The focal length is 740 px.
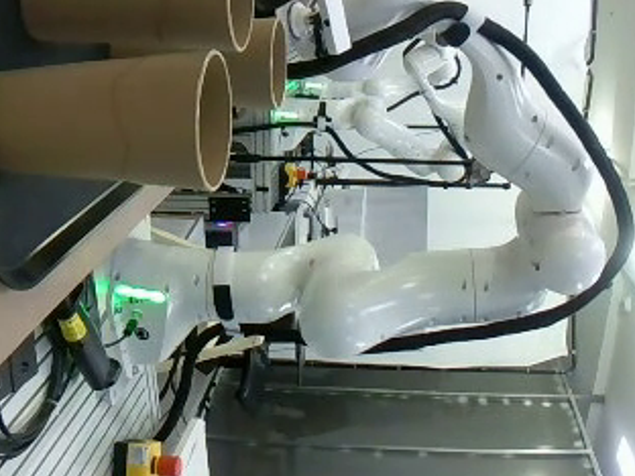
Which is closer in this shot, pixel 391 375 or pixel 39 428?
pixel 39 428

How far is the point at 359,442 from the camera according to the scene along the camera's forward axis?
12.625 ft

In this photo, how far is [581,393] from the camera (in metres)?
4.160

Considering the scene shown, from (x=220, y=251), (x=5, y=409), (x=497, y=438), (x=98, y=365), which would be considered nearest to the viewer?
(x=5, y=409)

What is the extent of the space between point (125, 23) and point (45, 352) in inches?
20.51

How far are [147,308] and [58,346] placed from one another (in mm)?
159

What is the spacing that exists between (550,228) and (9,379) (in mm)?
722

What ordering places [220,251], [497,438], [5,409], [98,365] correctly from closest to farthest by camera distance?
[5,409] < [98,365] < [220,251] < [497,438]

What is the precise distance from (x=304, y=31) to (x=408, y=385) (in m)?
3.685

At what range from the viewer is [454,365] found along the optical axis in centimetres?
428.7

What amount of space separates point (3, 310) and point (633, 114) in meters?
4.453

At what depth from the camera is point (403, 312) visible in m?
1.003

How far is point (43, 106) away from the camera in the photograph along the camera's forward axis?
0.409 meters

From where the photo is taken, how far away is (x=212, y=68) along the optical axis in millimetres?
444

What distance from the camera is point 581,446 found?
385.1 cm

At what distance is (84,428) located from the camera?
0.975 m

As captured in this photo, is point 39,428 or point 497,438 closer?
point 39,428

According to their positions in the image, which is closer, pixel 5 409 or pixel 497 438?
pixel 5 409

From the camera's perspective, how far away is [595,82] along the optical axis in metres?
4.321

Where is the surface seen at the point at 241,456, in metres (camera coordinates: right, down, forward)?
(-0.393, 1.137, 3.712)

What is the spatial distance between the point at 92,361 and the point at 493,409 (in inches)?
139.84

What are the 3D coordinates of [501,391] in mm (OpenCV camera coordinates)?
(1099, 907, 4233)

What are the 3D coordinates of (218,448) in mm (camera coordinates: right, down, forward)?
(-516, 1109, 3758)
